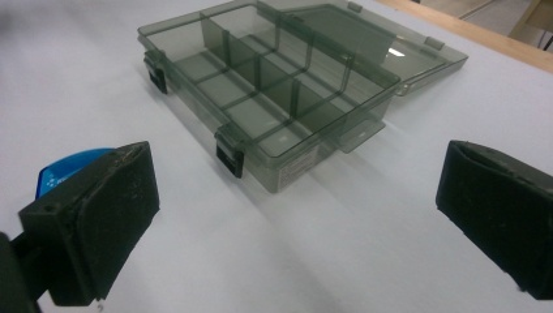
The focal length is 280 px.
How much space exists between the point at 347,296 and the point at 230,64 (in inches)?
9.08

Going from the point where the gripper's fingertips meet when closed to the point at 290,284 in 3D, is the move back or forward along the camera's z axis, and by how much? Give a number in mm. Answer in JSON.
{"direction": "forward", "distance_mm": 43}

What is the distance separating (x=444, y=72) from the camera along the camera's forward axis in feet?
0.945

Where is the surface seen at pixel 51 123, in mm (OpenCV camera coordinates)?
(-187, -28, 234)

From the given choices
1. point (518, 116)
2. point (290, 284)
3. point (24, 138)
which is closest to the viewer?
point (290, 284)

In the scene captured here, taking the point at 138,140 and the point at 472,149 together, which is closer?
the point at 472,149

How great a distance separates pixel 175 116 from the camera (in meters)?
0.242

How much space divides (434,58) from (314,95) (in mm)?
189

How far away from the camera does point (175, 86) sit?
9.51 inches

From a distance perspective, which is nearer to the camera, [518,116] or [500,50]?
[518,116]

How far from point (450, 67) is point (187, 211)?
28.9 cm

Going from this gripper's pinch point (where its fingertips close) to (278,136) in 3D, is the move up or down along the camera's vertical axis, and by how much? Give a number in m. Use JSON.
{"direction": "up", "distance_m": 0.023}

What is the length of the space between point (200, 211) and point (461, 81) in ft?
0.927

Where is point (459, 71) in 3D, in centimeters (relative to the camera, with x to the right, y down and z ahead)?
(19.6, -9.1, 30.0)

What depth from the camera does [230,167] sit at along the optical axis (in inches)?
7.79

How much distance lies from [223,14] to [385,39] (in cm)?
19.0

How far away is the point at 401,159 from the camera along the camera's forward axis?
0.218 m

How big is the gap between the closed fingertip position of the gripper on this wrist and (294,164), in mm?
69

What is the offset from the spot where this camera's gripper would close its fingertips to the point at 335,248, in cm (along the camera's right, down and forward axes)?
(2.7, 4.9, 5.8)

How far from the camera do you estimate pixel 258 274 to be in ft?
0.522

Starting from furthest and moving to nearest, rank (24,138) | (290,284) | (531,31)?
(531,31) > (24,138) > (290,284)

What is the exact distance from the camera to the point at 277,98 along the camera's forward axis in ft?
0.812

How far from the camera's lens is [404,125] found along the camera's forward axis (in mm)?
243

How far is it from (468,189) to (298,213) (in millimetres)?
118

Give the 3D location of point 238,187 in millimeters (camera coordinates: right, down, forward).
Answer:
(-26, 21, 197)

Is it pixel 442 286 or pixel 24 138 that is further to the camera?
pixel 24 138

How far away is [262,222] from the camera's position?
18.1cm
